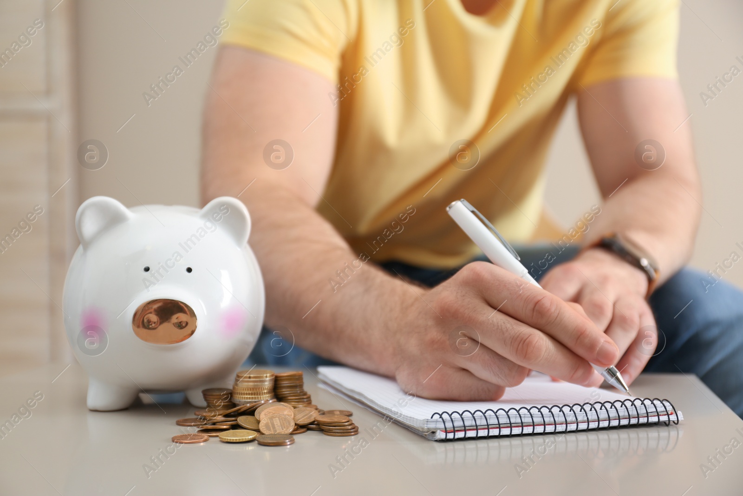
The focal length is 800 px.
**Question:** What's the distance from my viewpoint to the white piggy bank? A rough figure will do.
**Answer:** 40 centimetres

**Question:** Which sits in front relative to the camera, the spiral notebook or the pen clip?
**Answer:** the spiral notebook

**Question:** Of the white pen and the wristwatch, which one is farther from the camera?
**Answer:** the wristwatch

